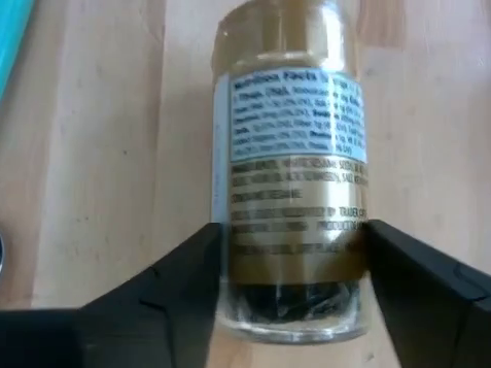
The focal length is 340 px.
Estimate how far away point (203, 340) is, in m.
0.08
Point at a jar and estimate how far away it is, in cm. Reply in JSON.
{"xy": [288, 155], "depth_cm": 9.2}
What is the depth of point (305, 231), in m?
0.09
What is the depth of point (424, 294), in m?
0.07
